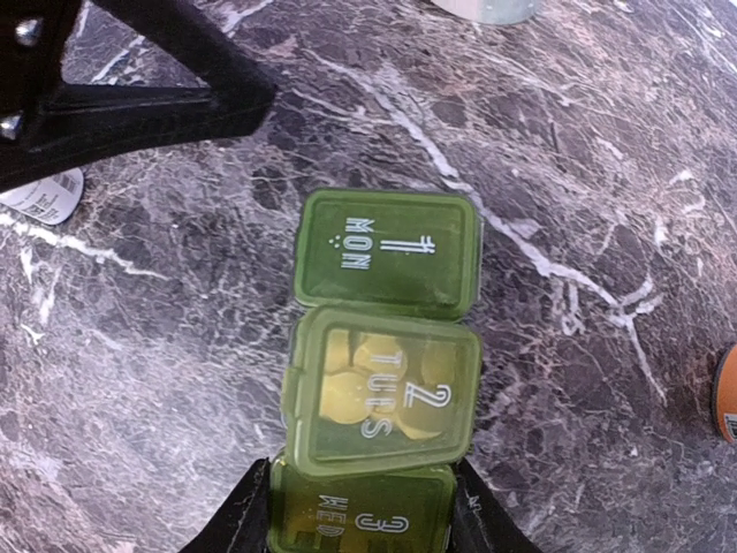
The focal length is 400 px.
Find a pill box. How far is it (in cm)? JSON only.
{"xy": [385, 252], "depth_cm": 8.4}
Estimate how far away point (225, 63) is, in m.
0.079
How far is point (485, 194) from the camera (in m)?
0.150
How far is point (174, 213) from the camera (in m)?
0.150
